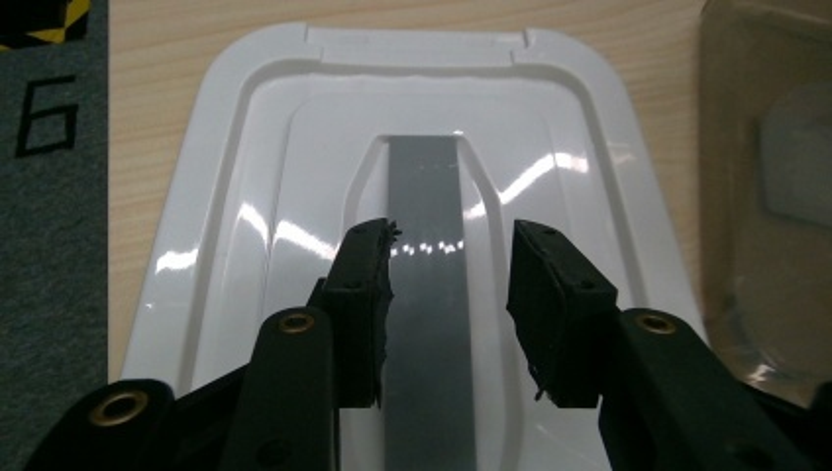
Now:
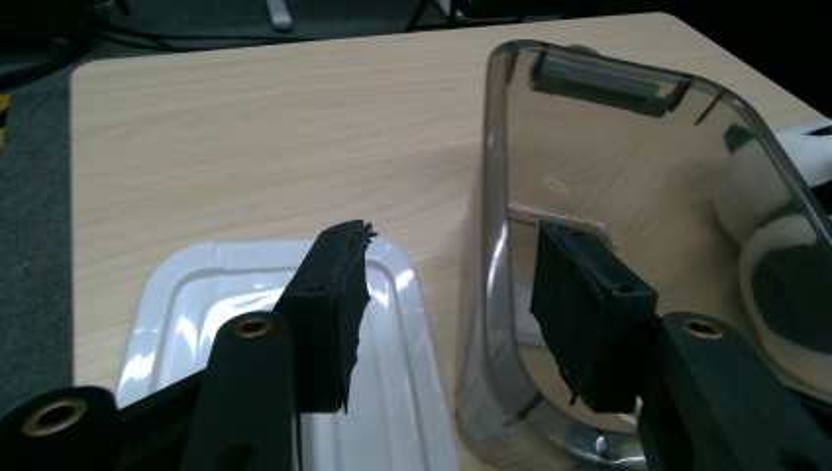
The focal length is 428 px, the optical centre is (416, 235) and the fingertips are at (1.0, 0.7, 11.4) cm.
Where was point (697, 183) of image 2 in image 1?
out of view
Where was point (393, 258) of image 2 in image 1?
[589, 68]
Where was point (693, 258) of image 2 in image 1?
out of view
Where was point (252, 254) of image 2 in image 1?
[361, 45]
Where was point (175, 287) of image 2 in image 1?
[247, 84]
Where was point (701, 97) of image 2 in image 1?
out of view
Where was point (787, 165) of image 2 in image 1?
out of view
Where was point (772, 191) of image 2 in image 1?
out of view
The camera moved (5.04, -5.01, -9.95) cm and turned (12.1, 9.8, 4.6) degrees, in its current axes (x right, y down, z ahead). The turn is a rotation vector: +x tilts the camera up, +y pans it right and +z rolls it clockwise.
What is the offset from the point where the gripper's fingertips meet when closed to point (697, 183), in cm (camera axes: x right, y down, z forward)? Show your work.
Same point in image 1: out of view, so can't triangulate
Depth ≈ 28.0 cm
Right of the camera ≈ 18.6 cm
Down from the camera ≈ -3.5 cm
Offset = (right, down, depth) − fingertips = (18.6, -3.5, 28.0) − (1.0, 0.7, 11.4) = (17.6, -4.2, 16.6) cm
Is that point where the fingertips would close? no
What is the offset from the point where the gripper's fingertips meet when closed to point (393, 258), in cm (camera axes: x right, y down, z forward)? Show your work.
Same point in image 1: (589, 68)
Lens distortion: small
Corrected for the turn = (589, 68) rotated by (-12.1, -9.8, -4.6) degrees = (492, 162)
Parallax in x = 492 − 393 = 99 px
Pixels from centre = 492 − 416 = 76 px
Depth = (focal length × move right − pixels from centre × move ahead) ÷ parallax = (428 × 5.04 − 76 × (-9.95)) ÷ 99 = (2157.12 − (-756.2)) ÷ 99 = 2913.32 ÷ 99 = 29.4 cm
Right of the camera = (x − centre x) × depth ÷ focal length = (393 − 416) × 29.4 ÷ 428 = -1.6 cm
Down from the camera = (y − centre y) × depth ÷ focal length = (258 − 235) × 29.4 ÷ 428 = 1.6 cm
Offset = (right, down, depth) − fingertips = (-1.6, 1.6, 29.4) − (1.0, 0.7, 11.4) = (-2.6, 0.9, 18.0) cm
Is that point where the fingertips would close? no
